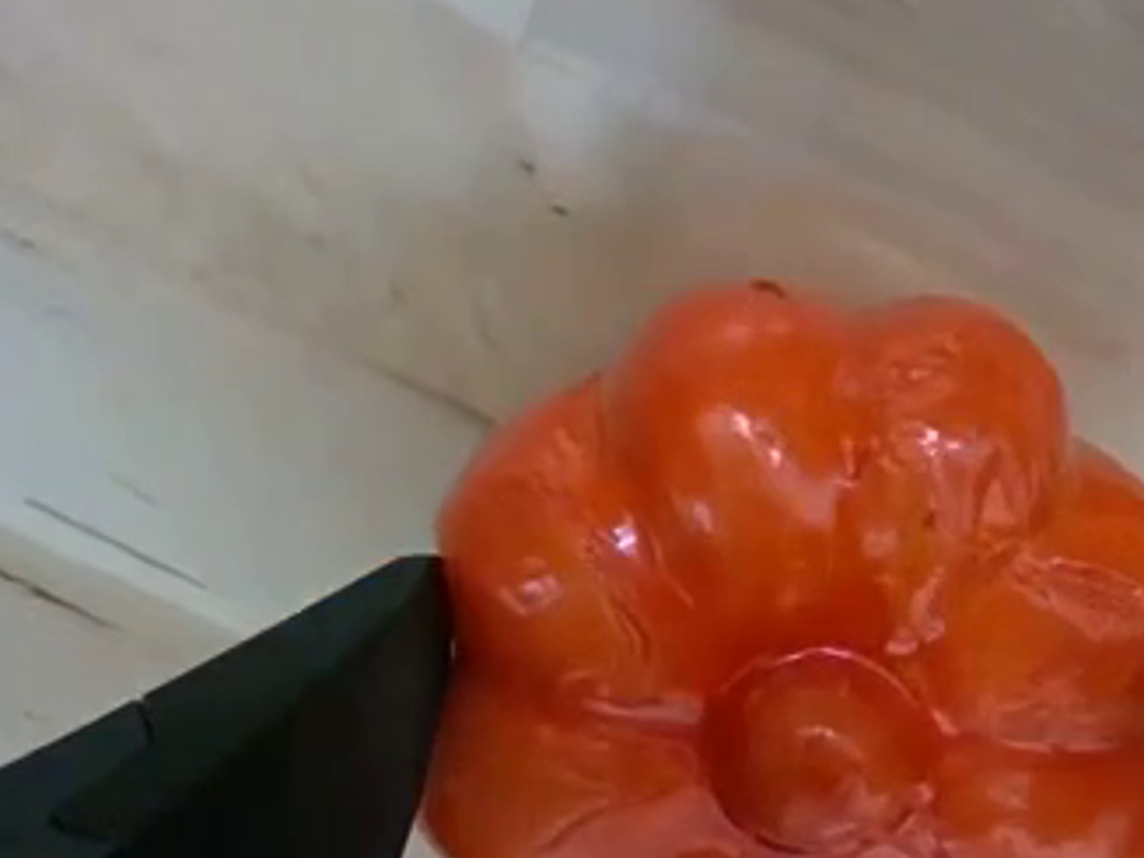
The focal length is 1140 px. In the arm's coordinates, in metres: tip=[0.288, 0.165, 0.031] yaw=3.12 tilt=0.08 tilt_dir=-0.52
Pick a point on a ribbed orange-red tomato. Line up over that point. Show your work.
Ribbed orange-red tomato: pixel (806, 782)
Going straight down, the gripper lands at: (852, 616)
Offset right in the image ≈ -0.004 m
Offset up in the image ≈ -0.004 m
Image right, in the arm's axes = (cos(yaw), sin(yaw)) = (cos(3.12), sin(3.12)) = (-1.000, 0.022)
Image up, in the arm's axes = (-sin(yaw), cos(yaw)) = (-0.022, -1.000)
Move = offset right × image right + offset up × image up = -0.004 × (-1.000, 0.022) + (-0.004) × (-0.022, -1.000) = (0.004, 0.004) m
Target = tip + move = (0.288, 0.165) + (0.004, 0.004) = (0.292, 0.169) m
Distance to move = √(0.004² + 0.004²) = 0.006 m
Lined up before moving (within 0.02 m)? 0.006 < 0.02, so yes
